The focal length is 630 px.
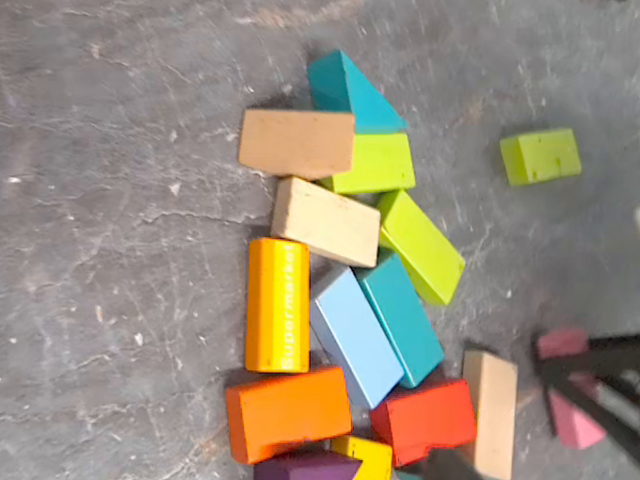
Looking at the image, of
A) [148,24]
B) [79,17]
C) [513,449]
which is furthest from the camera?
[513,449]

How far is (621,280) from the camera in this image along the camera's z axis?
51.7 centimetres

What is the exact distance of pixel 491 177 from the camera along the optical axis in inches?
17.47

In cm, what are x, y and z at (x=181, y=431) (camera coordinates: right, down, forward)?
(-6.5, 7.9, 29.1)

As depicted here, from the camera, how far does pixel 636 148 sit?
0.56m

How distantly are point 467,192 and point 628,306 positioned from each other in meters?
0.17

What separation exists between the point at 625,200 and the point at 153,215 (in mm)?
387

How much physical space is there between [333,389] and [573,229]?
24.5cm

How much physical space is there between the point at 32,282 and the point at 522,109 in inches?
13.99

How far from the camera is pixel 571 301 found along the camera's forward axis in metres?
0.48

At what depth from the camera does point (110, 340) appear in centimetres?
27.4

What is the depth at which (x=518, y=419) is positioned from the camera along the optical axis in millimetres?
431

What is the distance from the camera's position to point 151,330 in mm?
286

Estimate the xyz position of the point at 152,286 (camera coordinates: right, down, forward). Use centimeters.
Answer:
(-7.9, 2.0, 28.8)

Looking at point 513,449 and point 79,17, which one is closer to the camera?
point 79,17

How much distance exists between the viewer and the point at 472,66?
1.465 feet

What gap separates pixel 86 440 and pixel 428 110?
0.27 metres

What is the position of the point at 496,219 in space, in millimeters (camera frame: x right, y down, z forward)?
(108, -16, 442)

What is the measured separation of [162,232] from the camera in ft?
0.96

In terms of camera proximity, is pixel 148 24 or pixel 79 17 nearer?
pixel 79 17

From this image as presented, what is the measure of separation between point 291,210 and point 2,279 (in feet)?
0.47

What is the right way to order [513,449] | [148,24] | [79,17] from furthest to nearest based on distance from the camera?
[513,449]
[148,24]
[79,17]
